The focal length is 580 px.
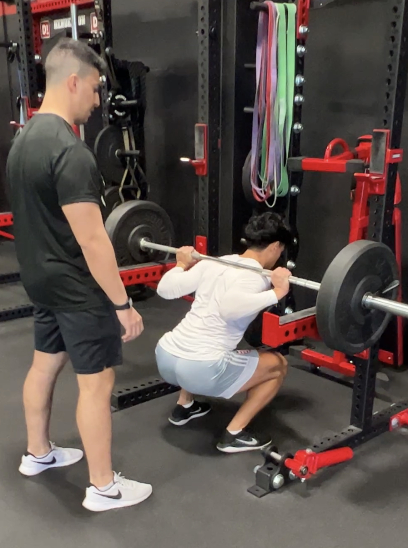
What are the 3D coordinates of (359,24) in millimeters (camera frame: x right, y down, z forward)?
(848, -1360, 3171)

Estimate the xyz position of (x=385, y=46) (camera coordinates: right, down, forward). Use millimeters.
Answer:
(661, -827, 2113)

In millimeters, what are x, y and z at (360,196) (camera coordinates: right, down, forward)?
(715, -352, 2651)

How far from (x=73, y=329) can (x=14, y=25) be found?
4.95 m

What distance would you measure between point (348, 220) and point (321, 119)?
2.04 feet

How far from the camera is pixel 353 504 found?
2.10m

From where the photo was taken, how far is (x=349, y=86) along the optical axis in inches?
129

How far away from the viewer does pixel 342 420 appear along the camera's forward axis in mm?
2718

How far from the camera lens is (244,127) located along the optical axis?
12.2ft

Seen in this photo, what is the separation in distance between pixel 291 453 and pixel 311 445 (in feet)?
0.45

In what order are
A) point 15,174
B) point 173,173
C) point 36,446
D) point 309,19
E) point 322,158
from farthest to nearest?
point 173,173 > point 309,19 > point 322,158 > point 36,446 > point 15,174

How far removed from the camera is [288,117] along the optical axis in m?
2.85

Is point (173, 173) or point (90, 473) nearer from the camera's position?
point (90, 473)

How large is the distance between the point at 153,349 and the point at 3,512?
158cm

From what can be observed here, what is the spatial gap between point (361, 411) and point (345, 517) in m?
0.53

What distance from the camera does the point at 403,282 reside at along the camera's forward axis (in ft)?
10.7

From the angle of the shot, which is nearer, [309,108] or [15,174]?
[15,174]

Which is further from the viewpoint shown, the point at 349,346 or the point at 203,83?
the point at 203,83

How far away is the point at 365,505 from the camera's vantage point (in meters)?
2.10

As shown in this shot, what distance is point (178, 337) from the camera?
7.71 feet

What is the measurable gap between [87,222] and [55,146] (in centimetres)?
25

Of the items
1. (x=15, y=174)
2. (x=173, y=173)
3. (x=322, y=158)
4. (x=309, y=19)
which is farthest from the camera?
(x=173, y=173)

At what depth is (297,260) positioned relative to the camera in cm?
375
